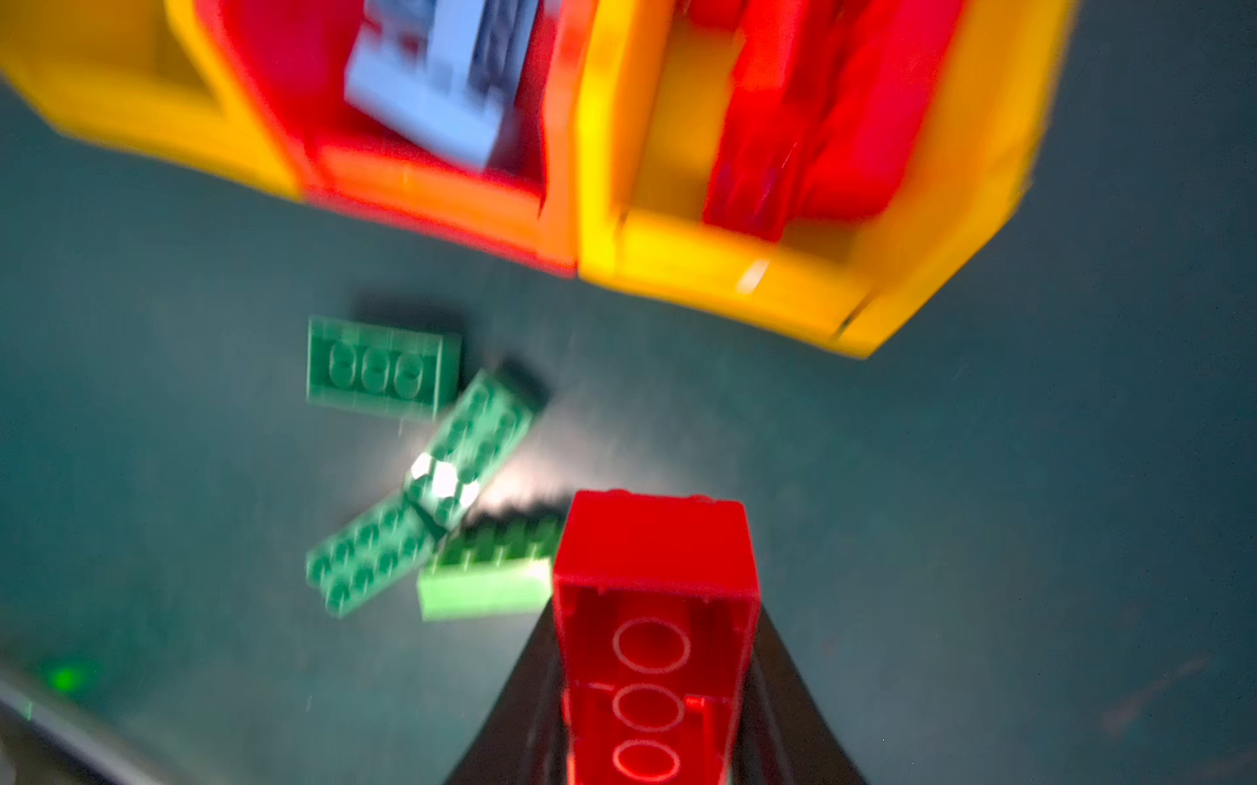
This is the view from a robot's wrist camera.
1. Suppose someone pokes the green lego at <386, 371> so it slides left in the picture; does it go away from the centre or toward the centre of the frame?
away from the centre
2. To keep a napkin apart from the green lego at <386, 371>, which side of the photo, left or right, should it be placed on?
right
